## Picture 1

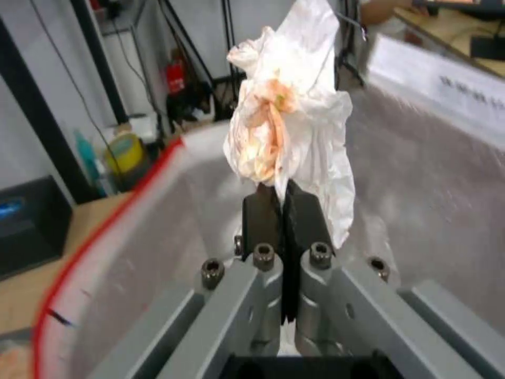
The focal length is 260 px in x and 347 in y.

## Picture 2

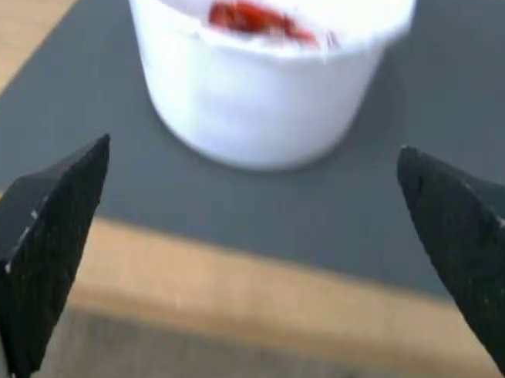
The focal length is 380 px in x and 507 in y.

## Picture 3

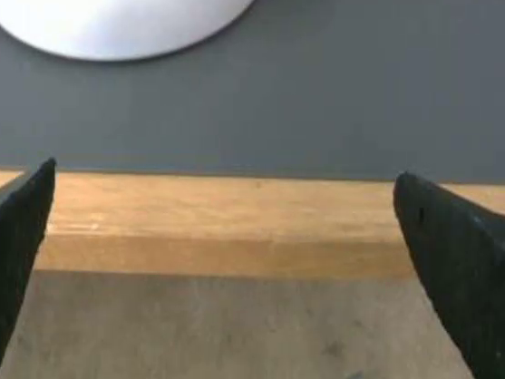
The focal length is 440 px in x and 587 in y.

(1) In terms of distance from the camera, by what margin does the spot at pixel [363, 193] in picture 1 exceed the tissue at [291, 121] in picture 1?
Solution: The spot at pixel [363, 193] in picture 1 is farther by 7.3 inches.
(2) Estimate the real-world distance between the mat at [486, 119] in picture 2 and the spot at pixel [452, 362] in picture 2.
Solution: Straight line: 9.1 inches.
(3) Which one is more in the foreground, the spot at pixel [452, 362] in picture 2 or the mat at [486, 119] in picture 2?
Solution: That would be the spot at pixel [452, 362] in picture 2.
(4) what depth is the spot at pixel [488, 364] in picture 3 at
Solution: Depth: 3.9 inches.
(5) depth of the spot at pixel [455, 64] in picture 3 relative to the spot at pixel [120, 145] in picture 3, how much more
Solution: Approximately 2.6 inches.
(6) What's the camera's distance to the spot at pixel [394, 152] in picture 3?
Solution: The camera is 8.9 inches from the spot at pixel [394, 152] in picture 3.
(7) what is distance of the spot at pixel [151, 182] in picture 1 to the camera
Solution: Close to 9.1 inches.
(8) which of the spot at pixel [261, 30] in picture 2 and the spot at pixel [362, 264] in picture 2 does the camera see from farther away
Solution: Farther: the spot at pixel [261, 30] in picture 2
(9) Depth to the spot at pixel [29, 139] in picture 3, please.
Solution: Around 7.9 inches.
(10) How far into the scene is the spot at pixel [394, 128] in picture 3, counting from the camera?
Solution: Approximately 9.3 inches.
